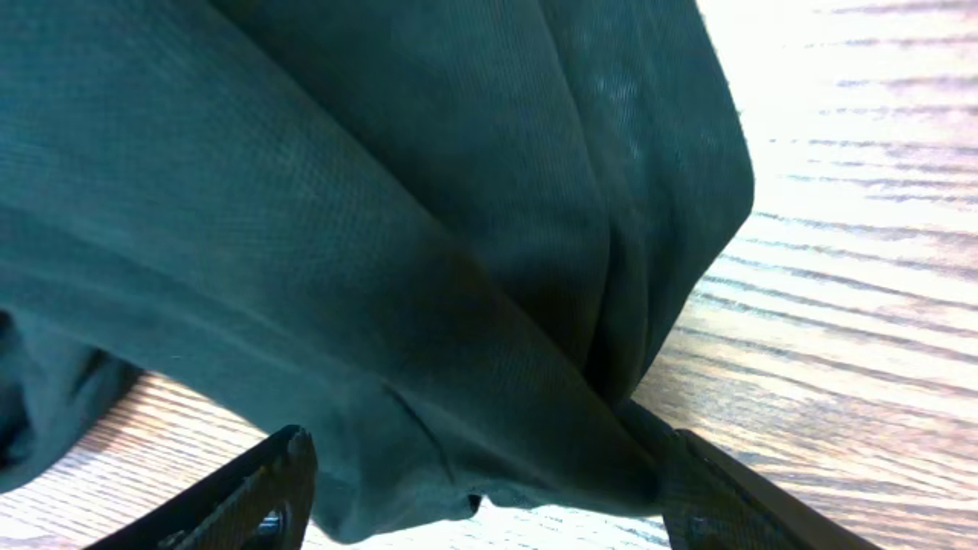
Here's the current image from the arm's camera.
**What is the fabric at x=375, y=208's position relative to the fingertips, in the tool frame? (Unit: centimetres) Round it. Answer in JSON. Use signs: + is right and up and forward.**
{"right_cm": -2, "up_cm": 4, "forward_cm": 2}

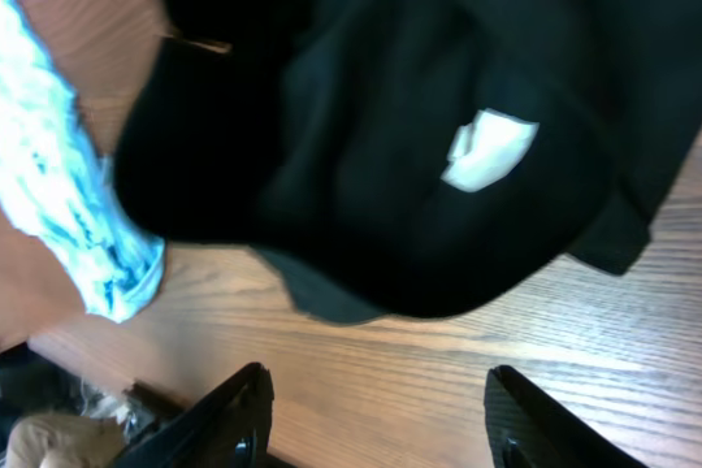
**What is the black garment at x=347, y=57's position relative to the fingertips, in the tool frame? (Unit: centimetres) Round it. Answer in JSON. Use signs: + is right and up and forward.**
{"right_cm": -2, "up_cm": 6, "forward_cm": 17}

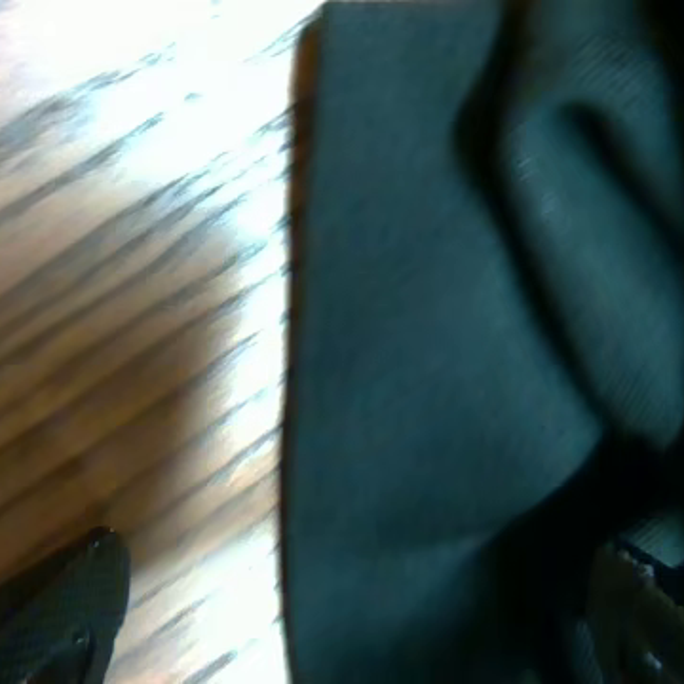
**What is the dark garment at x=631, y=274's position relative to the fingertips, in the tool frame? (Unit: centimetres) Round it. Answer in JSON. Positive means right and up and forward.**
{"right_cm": 5, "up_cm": 4, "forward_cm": 3}

